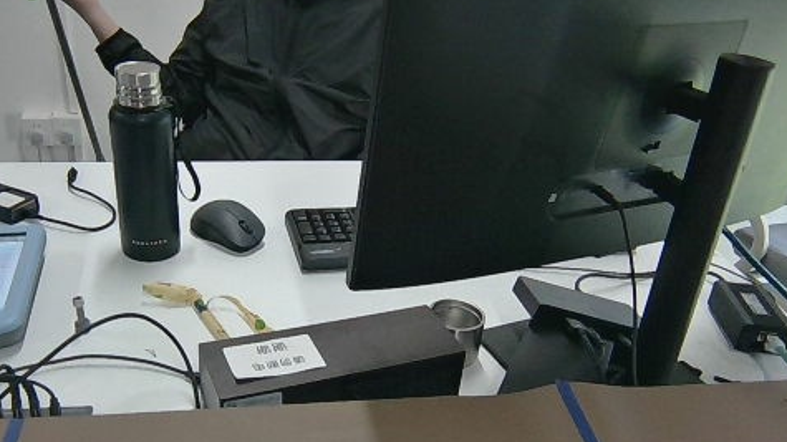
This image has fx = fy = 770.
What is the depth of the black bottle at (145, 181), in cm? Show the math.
Real size ~ 23.1 cm
Endpoints: (138, 61), (150, 261)
Size in the image = sqrt((150 - 138)**2 + (261 - 61)**2) = 200 px
Distance from the camera = focal length * real size / size in the image = 770 * 23.1 / 200 = 88.9 cm
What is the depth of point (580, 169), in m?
0.644
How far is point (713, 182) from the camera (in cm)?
60.1
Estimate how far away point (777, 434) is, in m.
0.559
